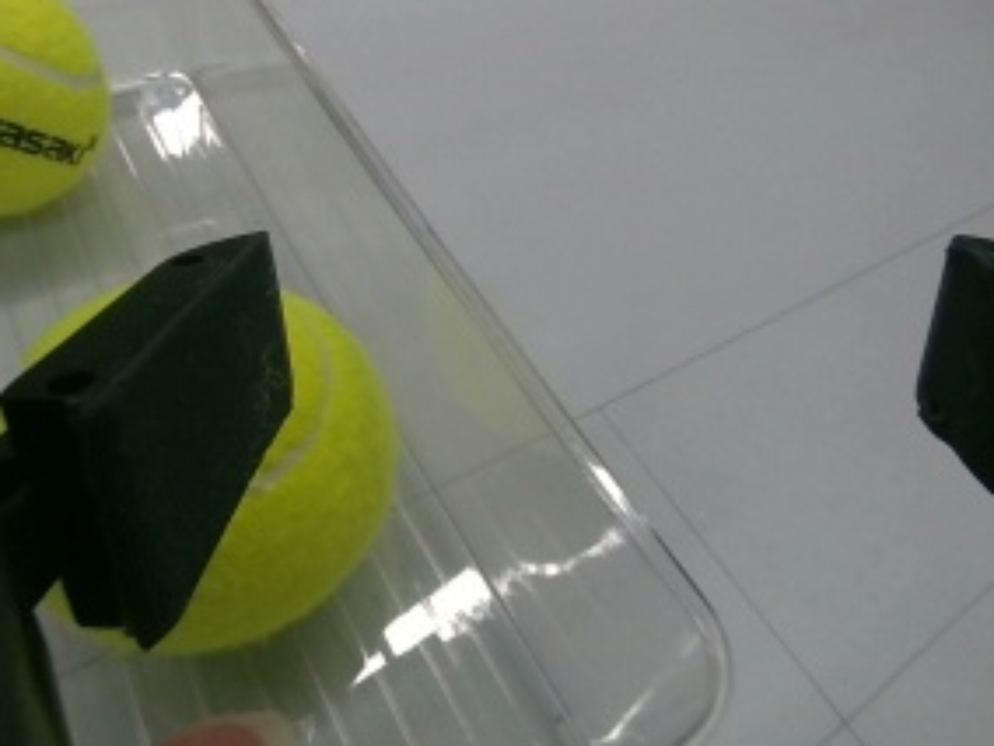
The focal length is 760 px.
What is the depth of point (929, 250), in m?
0.27
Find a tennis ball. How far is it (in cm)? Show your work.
Location: (313, 509)
Edges: (245, 643), (357, 345)
Apparent span = sqrt((357 - 245)^2 + (643 - 345)^2) = 318 px
Real span: about 5.4 cm
Depth = focal length * real span / apparent span = 760 * 5.4 / 318 = 12.9 cm
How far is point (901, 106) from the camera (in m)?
0.33
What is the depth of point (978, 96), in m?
0.34
